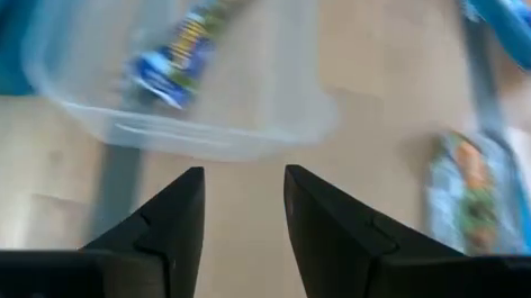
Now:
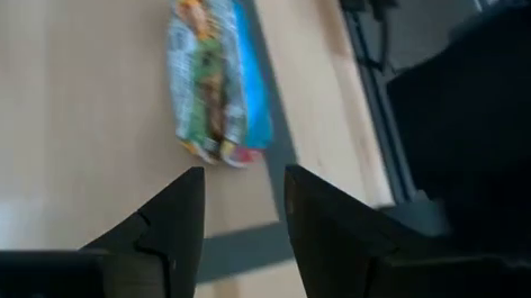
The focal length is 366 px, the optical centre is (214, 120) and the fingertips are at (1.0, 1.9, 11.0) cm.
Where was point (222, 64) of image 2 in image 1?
[492, 220]
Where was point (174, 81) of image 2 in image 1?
[435, 223]
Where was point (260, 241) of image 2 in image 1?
out of view
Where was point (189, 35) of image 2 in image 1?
[457, 179]
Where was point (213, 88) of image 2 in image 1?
[481, 244]
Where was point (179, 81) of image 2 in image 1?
[440, 224]
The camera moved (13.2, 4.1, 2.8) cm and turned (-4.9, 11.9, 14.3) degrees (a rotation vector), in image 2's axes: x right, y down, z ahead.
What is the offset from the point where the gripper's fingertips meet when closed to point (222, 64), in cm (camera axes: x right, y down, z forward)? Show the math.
Match in image 1: (492, 220)
Lens distortion: small
Without the rotation = (492, 220) rotated by (4.9, -11.9, -14.3) degrees = (395, 124)
Disparity in x = 395 - 222 = 173 px
Pixels from centre = 395 - 214 = 181 px
Depth = (focal length * move right - pixels from centre * move ahead) / disparity = (366 * 13.2 - 181 * 2.8) / 173 = (4831.2 - 506.8) / 173 = 4324.4 / 173 = 25.0 cm
Right of the camera = (x - centre x) * depth / focal length = (222 - 214) * 25.0 / 366 = 0.5 cm
Down from the camera = (y - centre y) * depth / focal length = (64 - 120) * 25.0 / 366 = -3.8 cm
Offset = (right, down, depth) - fingertips = (0.5, -3.8, 25.0) - (1.0, 1.9, 11.0) = (-0.5, -5.7, 14.0) cm
Between the fingers? no
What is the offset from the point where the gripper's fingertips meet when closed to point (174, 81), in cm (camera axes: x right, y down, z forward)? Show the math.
Match in image 1: (435, 223)
Lens distortion: small
Without the rotation = (435, 223) rotated by (4.9, -11.9, -14.3) degrees = (352, 140)
Disparity in x = 352 - 174 = 178 px
Pixels from centre = 352 - 214 = 138 px
Depth = (focal length * move right - pixels from centre * move ahead) / disparity = (366 * 13.2 - 138 * 2.8) / 178 = (4831.2 - 386.4) / 178 = 4444.8 / 178 = 25.0 cm
Right of the camera = (x - centre x) * depth / focal length = (174 - 214) * 25.0 / 366 = -2.7 cm
Down from the camera = (y - centre y) * depth / focal length = (81 - 120) * 25.0 / 366 = -2.7 cm
Offset = (right, down, depth) - fingertips = (-2.7, -2.7, 25.0) - (1.0, 1.9, 11.0) = (-3.7, -4.6, 14.0) cm
Between the fingers? no
